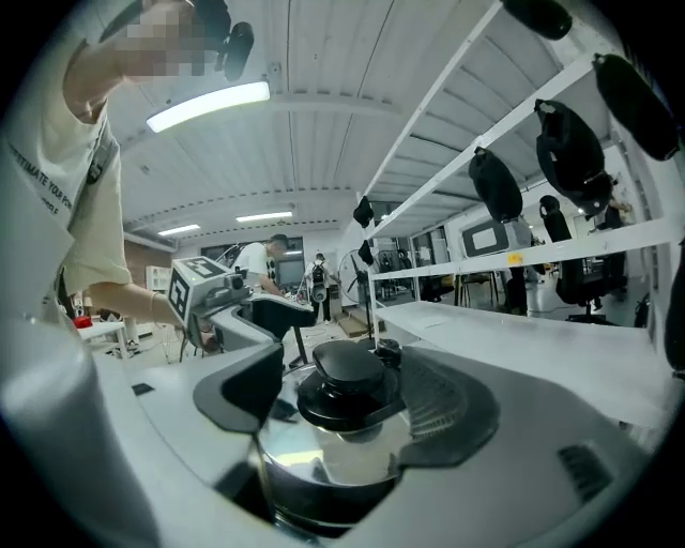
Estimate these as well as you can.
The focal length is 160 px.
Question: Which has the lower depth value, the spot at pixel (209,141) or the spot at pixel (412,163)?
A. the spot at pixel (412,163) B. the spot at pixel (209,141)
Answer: A

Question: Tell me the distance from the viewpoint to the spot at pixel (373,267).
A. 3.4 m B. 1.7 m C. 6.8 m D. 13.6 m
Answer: B

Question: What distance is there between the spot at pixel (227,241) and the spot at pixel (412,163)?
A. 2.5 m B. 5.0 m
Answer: B

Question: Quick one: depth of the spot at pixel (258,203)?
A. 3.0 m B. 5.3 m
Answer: A

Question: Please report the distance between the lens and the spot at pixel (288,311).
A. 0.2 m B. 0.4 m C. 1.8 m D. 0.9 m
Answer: A

